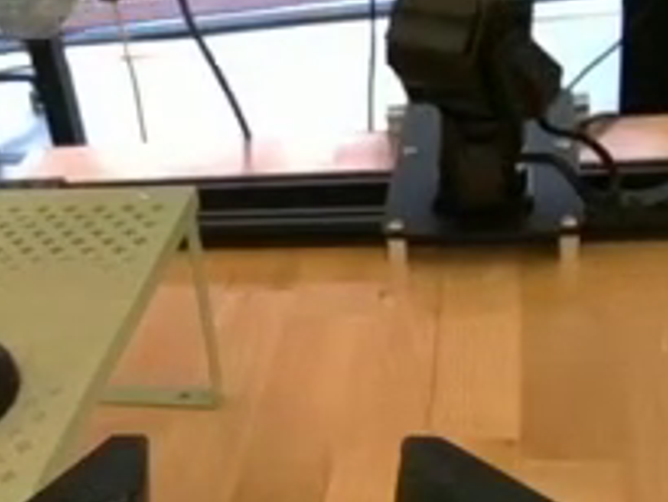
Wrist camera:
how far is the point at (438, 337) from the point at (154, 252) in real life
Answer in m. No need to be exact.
about 0.22 m
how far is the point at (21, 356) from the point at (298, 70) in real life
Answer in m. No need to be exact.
about 2.75 m
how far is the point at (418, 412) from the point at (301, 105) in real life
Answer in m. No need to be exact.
about 2.36 m
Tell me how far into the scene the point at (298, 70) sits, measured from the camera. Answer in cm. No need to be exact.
about 312 cm
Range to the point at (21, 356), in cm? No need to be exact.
about 42 cm
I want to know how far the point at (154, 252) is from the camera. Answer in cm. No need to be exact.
about 49 cm
